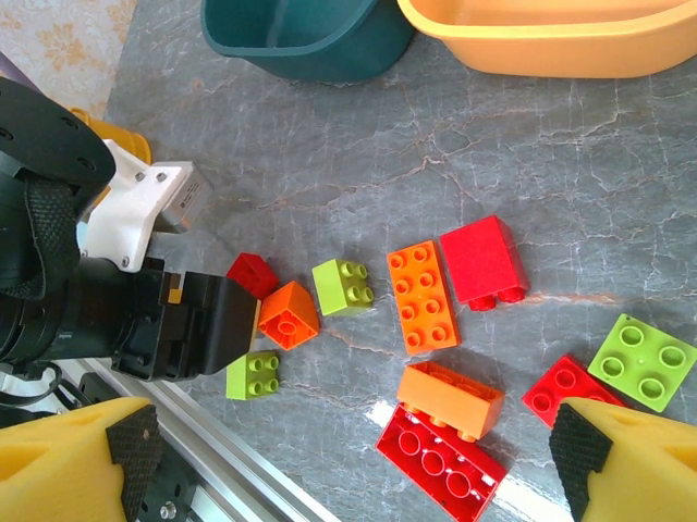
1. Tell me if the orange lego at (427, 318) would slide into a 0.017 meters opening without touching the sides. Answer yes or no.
No.
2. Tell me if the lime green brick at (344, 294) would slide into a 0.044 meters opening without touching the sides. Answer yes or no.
Yes.
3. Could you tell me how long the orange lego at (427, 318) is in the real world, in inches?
2.4 inches end to end.
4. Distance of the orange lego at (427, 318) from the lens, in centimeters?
25.0 centimeters from the camera.
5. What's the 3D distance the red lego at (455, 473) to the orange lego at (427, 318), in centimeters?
About 8.3 centimeters.
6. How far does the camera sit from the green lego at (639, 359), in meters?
Estimated at 0.185 meters.
